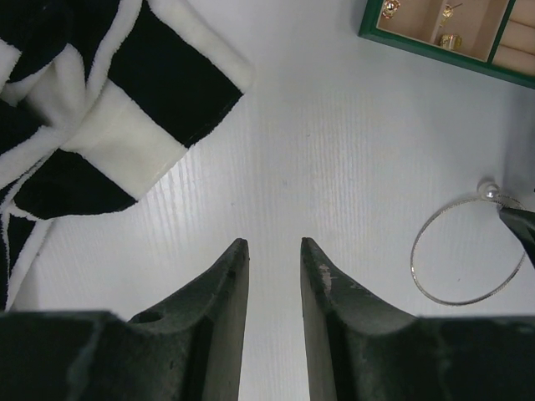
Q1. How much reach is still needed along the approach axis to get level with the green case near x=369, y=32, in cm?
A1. 15.4 cm from the fingertips.

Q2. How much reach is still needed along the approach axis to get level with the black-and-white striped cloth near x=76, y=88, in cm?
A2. 10.6 cm from the fingertips.

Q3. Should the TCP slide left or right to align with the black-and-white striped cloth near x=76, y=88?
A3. Left, judging by the image.

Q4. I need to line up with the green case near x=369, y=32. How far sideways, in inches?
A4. For the green case near x=369, y=32: 2.5 in to the right.

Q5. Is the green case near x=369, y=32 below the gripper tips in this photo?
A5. No.

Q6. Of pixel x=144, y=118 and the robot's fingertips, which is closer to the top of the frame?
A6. Pixel x=144, y=118 is closer to the top edge than the robot's fingertips.

